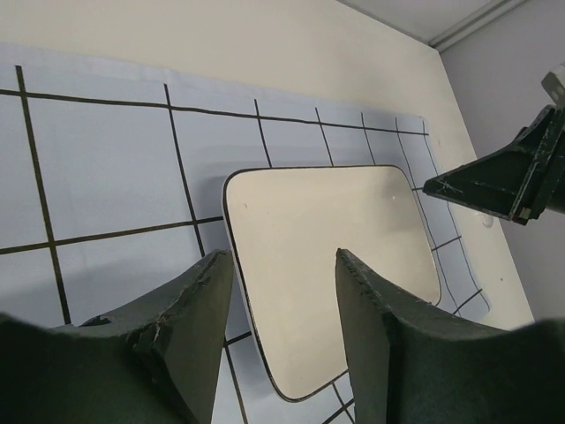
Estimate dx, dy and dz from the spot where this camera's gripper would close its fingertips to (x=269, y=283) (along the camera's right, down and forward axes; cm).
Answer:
(-0.9, 2.9, 9.3)

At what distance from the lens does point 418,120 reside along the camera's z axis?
520mm

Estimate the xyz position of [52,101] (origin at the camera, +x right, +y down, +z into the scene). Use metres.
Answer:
(-0.129, -0.064, 0.192)

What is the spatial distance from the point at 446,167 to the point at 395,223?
246mm

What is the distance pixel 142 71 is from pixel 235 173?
0.313 feet

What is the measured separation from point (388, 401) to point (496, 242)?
25.89 inches

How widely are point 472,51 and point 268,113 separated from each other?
0.605 meters

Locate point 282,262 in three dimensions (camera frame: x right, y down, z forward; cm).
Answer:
(-0.1, 3.5, 25.8)

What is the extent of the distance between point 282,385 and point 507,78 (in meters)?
0.727

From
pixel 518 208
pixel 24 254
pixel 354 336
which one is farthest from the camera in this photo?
pixel 518 208

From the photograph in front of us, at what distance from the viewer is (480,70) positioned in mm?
691

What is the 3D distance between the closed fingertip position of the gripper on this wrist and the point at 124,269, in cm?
10.2

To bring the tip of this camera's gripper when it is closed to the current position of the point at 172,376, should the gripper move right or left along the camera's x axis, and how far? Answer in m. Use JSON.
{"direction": "left", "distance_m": 0.023}

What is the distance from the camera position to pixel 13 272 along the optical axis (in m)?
0.162

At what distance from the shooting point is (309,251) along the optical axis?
28.0cm

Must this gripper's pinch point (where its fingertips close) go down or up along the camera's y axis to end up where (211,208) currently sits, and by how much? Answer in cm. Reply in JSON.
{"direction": "up", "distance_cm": 2.3}

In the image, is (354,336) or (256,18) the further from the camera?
(256,18)

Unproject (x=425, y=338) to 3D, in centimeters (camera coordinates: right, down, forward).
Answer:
(2.3, 2.0, 5.5)

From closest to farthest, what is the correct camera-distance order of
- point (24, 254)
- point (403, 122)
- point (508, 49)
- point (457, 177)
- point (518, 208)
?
point (24, 254), point (518, 208), point (457, 177), point (403, 122), point (508, 49)

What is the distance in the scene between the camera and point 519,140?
0.299 metres

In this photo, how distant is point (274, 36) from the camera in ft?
1.131

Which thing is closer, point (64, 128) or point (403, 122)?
point (64, 128)

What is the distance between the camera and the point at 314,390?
8.73 inches

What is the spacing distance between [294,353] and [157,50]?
0.235m

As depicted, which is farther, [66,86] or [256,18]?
[256,18]

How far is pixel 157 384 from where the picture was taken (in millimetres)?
65

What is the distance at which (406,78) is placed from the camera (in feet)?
1.779
